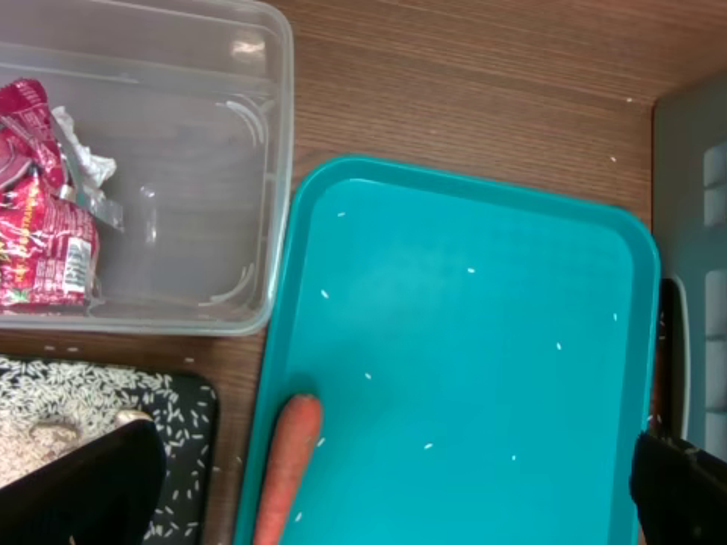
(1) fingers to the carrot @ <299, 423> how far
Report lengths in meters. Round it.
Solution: 0.25 m.
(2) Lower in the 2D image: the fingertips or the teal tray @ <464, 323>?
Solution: The fingertips.
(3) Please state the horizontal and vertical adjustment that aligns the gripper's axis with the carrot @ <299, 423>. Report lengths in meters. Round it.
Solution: Left by 0.07 m, down by 0.16 m.
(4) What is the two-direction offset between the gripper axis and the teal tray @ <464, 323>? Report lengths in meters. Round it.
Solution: Right by 0.05 m, down by 0.13 m.
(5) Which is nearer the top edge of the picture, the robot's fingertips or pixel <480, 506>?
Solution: The robot's fingertips.
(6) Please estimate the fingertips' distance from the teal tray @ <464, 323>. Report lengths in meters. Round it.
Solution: 0.29 m.
